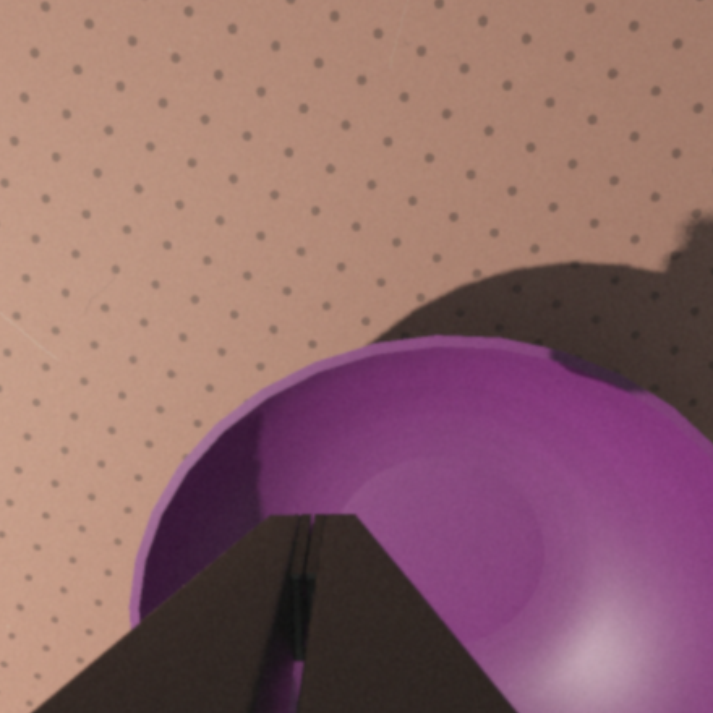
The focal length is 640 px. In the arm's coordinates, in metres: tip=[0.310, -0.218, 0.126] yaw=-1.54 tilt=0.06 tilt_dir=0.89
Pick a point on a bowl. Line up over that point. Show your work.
Bowl: at (508, 522)
Spot straight below the gripper: (352, 385)
Gap right in the image ≈ 0.055 m
Gap up in the image ≈ -0.061 m
Image right, in the arm's axes = (cos(yaw), sin(yaw)) = (cos(-1.54), sin(-1.54)) = (0.031, -1.000)
Image up, in the arm's axes = (-sin(yaw), cos(yaw)) = (1.000, 0.031)
Move = gap right × image right + gap up × image up = 0.055 × (0.031, -1.000) + (-0.061) × (1.000, 0.031) = (-0.059, -0.057) m
Target = tip + move = (0.310, -0.218) + (-0.059, -0.057) = (0.251, -0.275) m
Length of the move = √((-0.059)² + (-0.057)²) = 0.082 m
Lined up already (within 0.02 m)? 0.082 ≥ 0.02, so no
